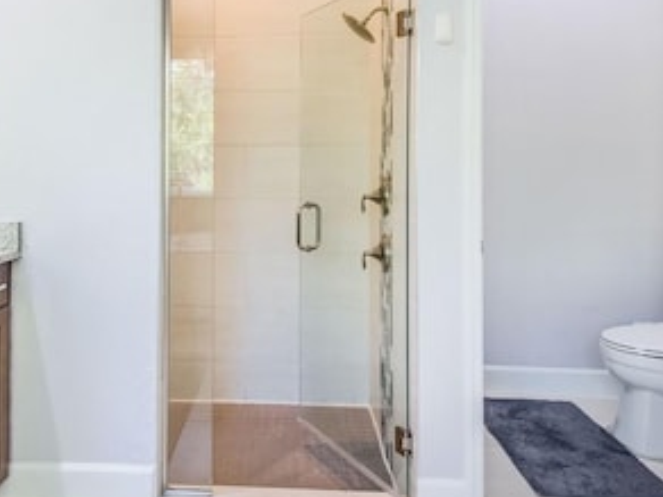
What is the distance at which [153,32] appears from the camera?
2258 mm

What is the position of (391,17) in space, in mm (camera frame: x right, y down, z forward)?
(210, -859, 2555)

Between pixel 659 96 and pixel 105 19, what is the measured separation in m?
2.82

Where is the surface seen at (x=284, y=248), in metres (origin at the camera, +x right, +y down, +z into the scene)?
(-0.25, -0.01, 3.40)

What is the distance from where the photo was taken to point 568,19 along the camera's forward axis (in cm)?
368

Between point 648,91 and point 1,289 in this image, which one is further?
point 648,91

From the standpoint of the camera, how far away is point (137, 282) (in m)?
2.35

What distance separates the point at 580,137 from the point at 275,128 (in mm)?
1559

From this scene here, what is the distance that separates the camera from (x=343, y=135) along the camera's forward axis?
313 centimetres

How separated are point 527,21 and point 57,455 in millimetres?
3012

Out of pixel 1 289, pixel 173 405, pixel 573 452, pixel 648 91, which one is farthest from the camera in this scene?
pixel 648 91

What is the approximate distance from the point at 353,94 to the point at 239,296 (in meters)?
1.12

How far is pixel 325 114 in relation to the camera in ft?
10.4

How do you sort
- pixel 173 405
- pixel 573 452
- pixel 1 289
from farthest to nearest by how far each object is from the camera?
1. pixel 573 452
2. pixel 173 405
3. pixel 1 289

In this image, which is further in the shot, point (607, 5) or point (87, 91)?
point (607, 5)

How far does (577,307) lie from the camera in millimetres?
3852

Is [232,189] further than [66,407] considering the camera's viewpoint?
Yes

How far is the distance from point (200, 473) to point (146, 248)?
0.88m

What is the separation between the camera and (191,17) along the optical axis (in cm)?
245

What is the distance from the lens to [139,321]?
7.77ft

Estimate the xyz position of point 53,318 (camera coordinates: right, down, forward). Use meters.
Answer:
(-0.99, 0.25, 2.33)

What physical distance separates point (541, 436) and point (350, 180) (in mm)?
1389

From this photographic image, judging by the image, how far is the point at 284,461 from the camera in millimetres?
2855
